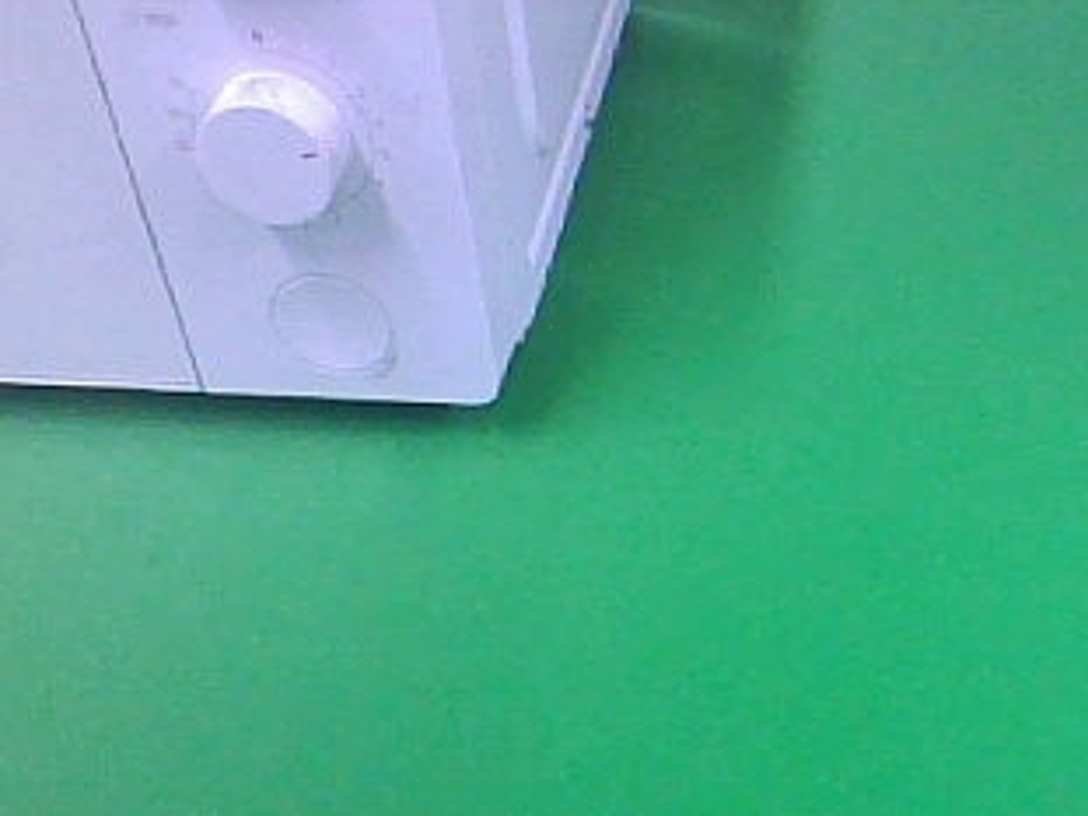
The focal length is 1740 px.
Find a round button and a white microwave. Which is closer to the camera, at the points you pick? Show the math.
Round button: pixel (330, 316), depth ≈ 50.5 cm
White microwave: pixel (229, 124), depth ≈ 44.5 cm
Comparison: 44.5 < 50.5
Answer: white microwave
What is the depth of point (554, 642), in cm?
48.1
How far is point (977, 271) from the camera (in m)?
0.593
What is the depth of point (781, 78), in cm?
68.0
